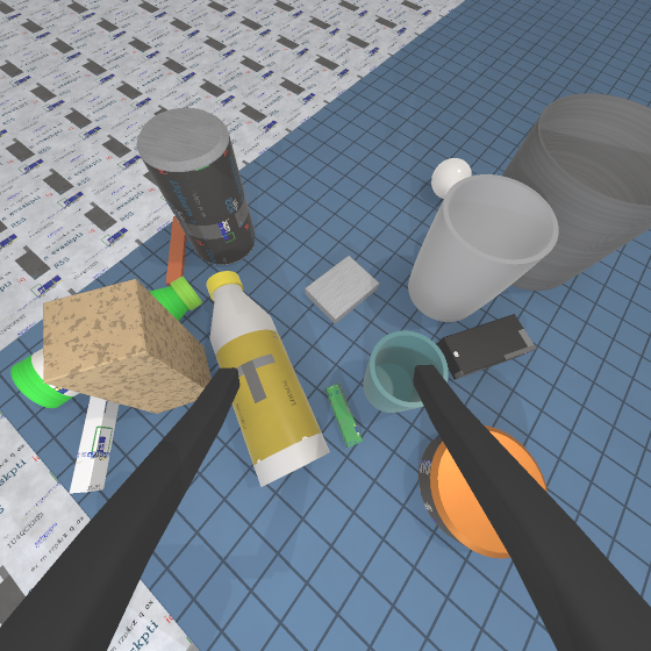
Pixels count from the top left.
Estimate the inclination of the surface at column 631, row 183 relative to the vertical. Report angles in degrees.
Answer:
1
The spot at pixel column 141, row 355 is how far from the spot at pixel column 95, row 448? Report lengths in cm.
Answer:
13
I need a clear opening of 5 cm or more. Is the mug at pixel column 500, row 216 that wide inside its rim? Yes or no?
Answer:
yes
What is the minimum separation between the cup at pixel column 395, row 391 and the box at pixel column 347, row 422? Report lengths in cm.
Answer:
2
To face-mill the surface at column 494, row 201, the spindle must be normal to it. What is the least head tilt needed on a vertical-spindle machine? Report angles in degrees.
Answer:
89
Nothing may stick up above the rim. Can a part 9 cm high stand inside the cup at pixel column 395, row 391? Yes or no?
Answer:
no
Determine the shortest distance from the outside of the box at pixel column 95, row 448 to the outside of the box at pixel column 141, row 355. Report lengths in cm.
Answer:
3
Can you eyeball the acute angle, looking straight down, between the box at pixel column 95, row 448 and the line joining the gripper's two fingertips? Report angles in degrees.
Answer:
86
